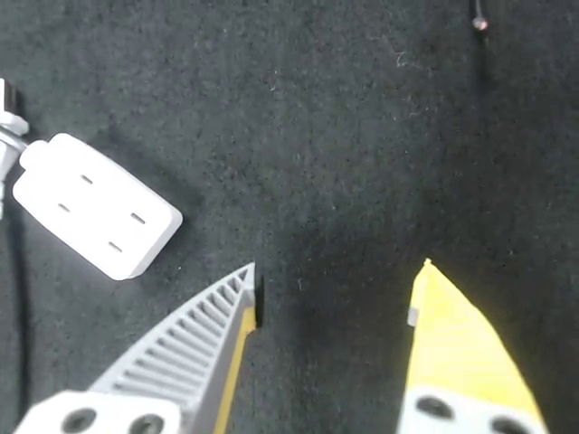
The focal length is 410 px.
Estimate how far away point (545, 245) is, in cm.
15.6
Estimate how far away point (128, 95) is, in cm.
16.2
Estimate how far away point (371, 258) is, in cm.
15.6
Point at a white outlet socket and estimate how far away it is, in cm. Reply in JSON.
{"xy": [95, 218], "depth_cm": 13.9}
